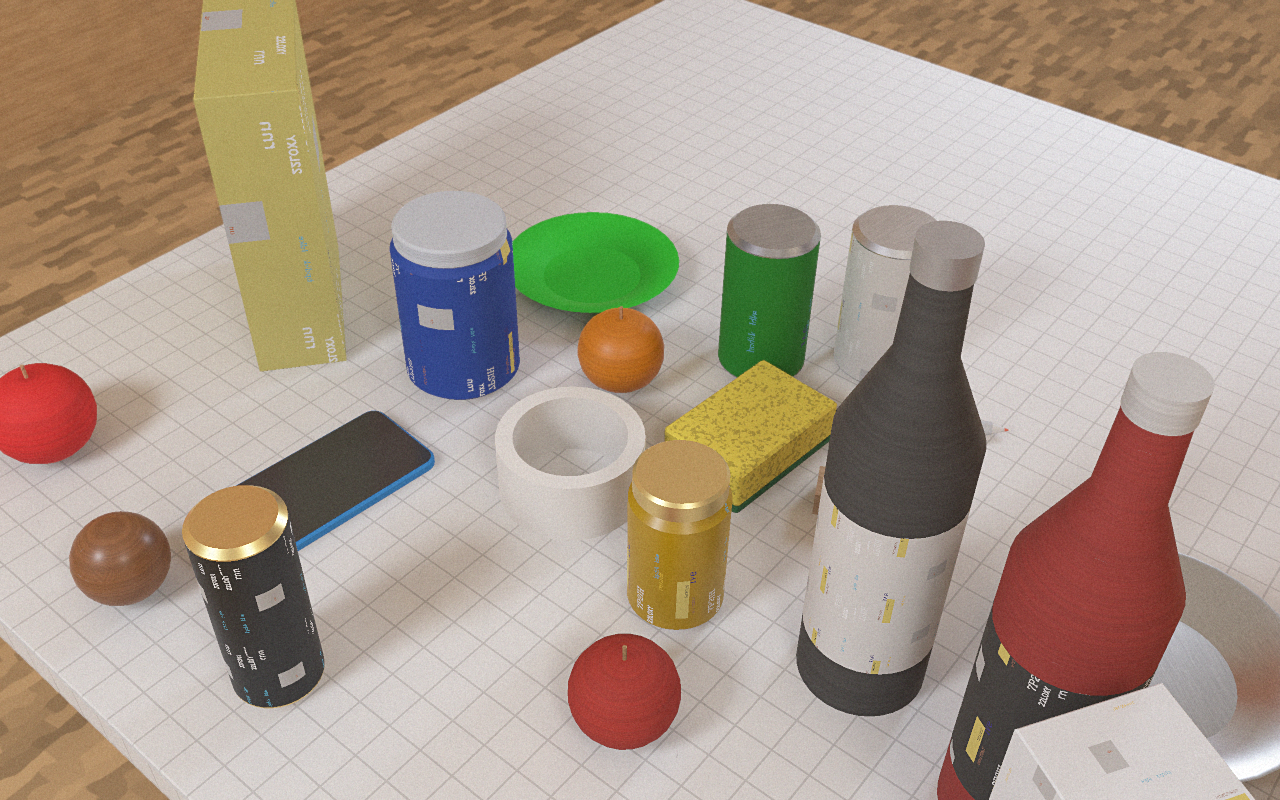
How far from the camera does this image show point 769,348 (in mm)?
903

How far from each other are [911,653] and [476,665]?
0.252 metres

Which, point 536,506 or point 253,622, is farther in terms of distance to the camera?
point 536,506

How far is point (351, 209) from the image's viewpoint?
1.105m

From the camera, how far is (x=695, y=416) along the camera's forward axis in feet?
2.793

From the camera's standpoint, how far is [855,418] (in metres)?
0.602

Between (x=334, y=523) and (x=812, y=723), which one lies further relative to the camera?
(x=334, y=523)

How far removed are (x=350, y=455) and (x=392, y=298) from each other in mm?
192

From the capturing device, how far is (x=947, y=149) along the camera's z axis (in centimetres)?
119.9

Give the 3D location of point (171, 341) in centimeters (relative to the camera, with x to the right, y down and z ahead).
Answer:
(-36.2, -4.5, 96.1)

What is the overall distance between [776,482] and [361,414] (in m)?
0.303

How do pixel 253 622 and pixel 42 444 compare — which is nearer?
pixel 253 622

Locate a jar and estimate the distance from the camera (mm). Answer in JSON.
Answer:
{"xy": [678, 534], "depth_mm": 694}

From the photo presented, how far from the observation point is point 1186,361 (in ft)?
1.580

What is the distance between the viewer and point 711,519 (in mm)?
699

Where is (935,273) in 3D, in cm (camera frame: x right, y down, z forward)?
(12.8, -5.5, 53.9)

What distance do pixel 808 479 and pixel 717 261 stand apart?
0.869ft

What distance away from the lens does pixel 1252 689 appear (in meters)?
0.721
